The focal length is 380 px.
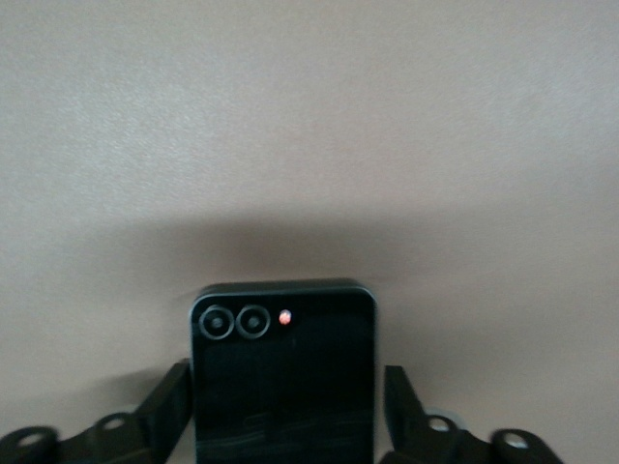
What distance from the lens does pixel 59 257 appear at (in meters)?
0.137

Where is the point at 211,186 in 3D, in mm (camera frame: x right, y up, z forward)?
(-39, 19, 143)

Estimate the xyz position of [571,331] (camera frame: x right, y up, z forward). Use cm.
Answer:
(12.7, -4.7, 18.2)

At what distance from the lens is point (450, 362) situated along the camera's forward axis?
0.562 feet

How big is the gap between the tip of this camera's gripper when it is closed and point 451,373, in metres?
0.075

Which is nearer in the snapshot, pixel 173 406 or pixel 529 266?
pixel 173 406

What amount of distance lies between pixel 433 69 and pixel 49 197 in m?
0.156

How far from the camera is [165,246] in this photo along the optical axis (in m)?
0.143

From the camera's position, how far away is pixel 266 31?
0.140 metres

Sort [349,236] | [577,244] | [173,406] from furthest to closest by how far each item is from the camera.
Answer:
[577,244], [349,236], [173,406]

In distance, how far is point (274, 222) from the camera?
0.489 feet

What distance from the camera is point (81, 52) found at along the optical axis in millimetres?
130

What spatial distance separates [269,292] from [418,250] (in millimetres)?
68

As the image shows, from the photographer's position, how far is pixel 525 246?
0.562 feet

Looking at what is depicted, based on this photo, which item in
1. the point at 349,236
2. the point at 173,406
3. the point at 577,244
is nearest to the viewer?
the point at 173,406

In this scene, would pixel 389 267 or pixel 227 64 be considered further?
pixel 389 267

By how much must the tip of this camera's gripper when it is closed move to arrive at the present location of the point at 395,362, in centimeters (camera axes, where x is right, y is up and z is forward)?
(4.7, 0.6, 0.2)

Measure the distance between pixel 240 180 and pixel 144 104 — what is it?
1.71 inches

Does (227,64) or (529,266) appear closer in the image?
(227,64)

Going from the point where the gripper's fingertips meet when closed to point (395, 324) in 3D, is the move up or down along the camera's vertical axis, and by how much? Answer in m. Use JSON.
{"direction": "up", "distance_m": 0.024}

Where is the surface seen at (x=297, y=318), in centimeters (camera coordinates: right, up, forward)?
(-0.5, -3.0, 13.5)

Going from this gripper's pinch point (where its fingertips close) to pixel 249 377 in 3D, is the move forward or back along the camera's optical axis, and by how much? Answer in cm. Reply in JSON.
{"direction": "back", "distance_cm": 3.0}

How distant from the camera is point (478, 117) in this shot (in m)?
0.160

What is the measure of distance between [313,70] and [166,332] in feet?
0.386

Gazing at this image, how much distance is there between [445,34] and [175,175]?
0.123 meters

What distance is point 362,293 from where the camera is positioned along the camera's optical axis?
5.48 inches

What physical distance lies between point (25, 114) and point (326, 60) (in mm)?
110
